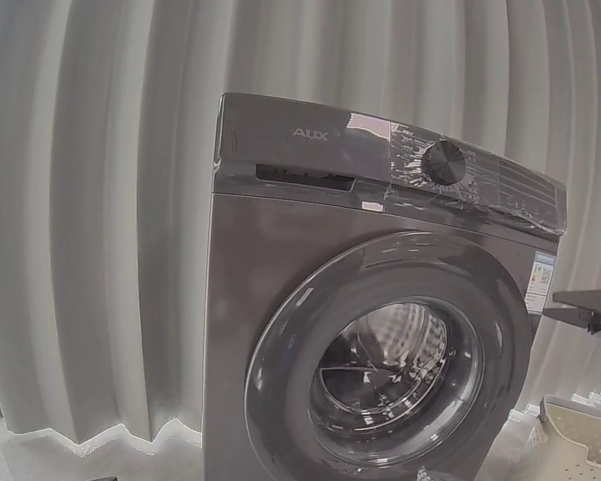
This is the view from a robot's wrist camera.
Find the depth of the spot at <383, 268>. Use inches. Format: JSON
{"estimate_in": 16.9}
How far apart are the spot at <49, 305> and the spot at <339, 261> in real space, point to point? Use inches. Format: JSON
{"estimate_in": 27.6}
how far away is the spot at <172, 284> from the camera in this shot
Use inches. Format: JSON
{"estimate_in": 31.2}
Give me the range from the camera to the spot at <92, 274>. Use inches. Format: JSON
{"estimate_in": 27.5}
